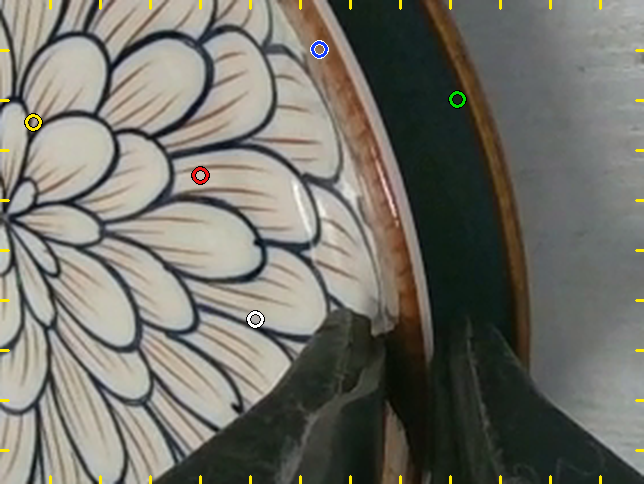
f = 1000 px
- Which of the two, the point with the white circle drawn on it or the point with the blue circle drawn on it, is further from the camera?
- the point with the white circle drawn on it
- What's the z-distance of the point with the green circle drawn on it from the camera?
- 14.1 cm
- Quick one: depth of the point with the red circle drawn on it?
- 17.6 cm
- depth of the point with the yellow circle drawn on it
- 19.0 cm
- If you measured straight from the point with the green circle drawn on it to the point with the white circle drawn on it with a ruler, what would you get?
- 6.2 cm
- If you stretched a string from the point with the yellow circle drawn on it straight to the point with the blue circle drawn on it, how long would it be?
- 7.4 cm
